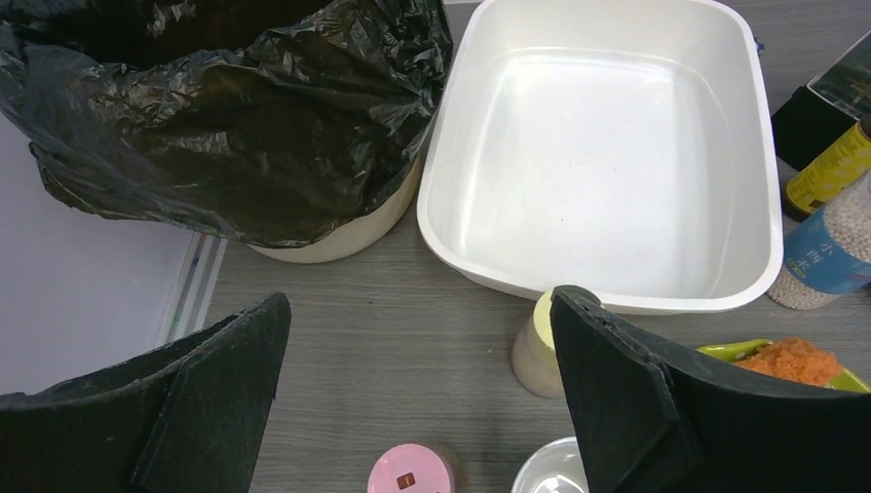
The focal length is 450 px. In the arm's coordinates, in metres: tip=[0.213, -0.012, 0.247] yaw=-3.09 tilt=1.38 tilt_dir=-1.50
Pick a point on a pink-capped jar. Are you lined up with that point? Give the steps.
Pink-capped jar: at (411, 471)
Spot straight below the gripper: (458, 415)
Gap right in the picture ≈ -0.022 m
Gap up in the picture ≈ -0.046 m
Picture right, in the arm's axes = (cos(yaw), sin(yaw)) = (cos(-3.09), sin(-3.09)) = (-0.999, -0.052)
Picture up, in the arm's axes = (-sin(yaw), cos(yaw)) = (0.052, -0.999)
Move = gap right · picture right + gap up · picture up = -0.022 · (-0.999, -0.052) + (-0.046) · (0.052, -0.999) = (0.020, 0.047) m
Target = tip + move = (0.213, -0.012) + (0.020, 0.047) = (0.233, 0.035) m
Length of the move = √(0.020² + 0.047²) = 0.051 m
Lined up (within 0.02 m)? 0.051 ≥ 0.02, so no
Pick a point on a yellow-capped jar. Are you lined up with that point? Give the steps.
Yellow-capped jar: at (537, 354)
Spot straight below the gripper: (458, 415)
Gap right in the picture ≈ 0.057 m
Gap up in the picture ≈ 0.025 m
Picture right, in the arm's axes = (cos(yaw), sin(yaw)) = (cos(-3.09), sin(-3.09)) = (-0.999, -0.052)
Picture up, in the arm's axes = (-sin(yaw), cos(yaw)) = (0.052, -0.999)
Move = gap right · picture right + gap up · picture up = 0.057 · (-0.999, -0.052) + 0.025 · (0.052, -0.999) = (-0.056, -0.028) m
Target = tip + move = (0.213, -0.012) + (-0.056, -0.028) = (0.157, -0.040) m
Length of the move = √((-0.056)² + (-0.028)²) = 0.063 m
Lined up (within 0.02 m)? 0.063 ≥ 0.02, so no
